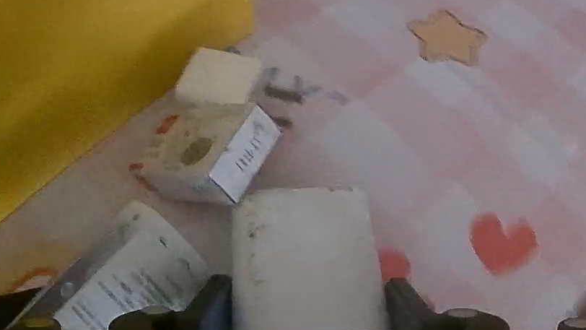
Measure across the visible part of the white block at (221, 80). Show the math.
True size: about 3.0 cm
Edges: (181, 74), (257, 86)
Size in pixels = sqrt((257 - 181)^2 + (86 - 74)^2) = 77 px
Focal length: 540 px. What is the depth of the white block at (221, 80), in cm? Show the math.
Distance from the camera = focal length * true size / size in pixels = 540 * 3.0 / 77 = 21.0 cm
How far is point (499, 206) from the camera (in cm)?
19.2
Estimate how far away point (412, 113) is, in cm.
21.7
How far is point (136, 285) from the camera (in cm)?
14.2
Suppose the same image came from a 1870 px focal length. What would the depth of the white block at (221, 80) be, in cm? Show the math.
Distance from the camera = focal length * true size / size in pixels = 1870 * 3.0 / 77 = 72.9 cm
